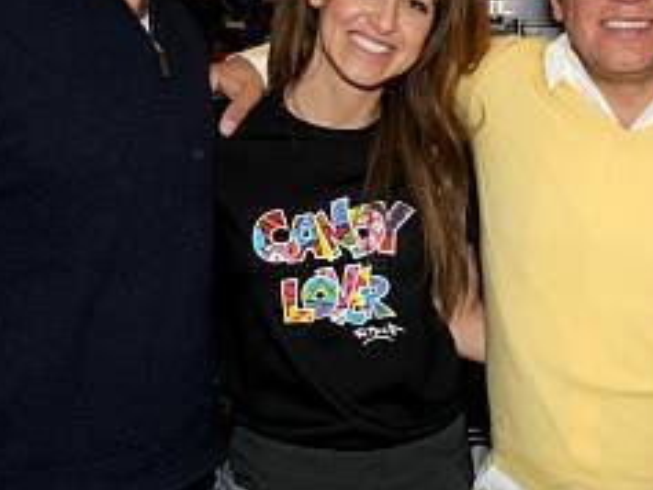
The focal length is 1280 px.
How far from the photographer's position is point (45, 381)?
1.78 meters

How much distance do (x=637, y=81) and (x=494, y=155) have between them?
29cm

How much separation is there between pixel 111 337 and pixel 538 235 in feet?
2.26

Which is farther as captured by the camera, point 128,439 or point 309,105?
point 309,105

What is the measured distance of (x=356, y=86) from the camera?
219cm

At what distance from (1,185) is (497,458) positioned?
94cm

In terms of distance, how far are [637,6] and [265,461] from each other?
95 cm

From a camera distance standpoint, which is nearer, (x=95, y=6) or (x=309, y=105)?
(x=95, y=6)

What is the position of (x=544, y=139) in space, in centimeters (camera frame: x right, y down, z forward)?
(36, -18, 210)

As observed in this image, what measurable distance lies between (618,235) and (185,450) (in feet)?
2.39

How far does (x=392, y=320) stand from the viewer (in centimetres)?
214

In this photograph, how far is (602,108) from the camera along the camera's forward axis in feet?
6.81

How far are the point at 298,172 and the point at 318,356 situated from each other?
0.30 metres

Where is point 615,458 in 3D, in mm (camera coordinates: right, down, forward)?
(450, 334, 1971)

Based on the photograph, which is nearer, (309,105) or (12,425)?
(12,425)

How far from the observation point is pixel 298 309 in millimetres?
2115

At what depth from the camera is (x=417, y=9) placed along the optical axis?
7.16ft

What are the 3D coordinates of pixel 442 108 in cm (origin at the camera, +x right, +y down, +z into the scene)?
(20, -24, 222)

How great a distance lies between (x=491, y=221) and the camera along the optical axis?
2170 mm

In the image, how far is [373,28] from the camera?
2131 mm

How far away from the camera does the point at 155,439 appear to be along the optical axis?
1.88 metres
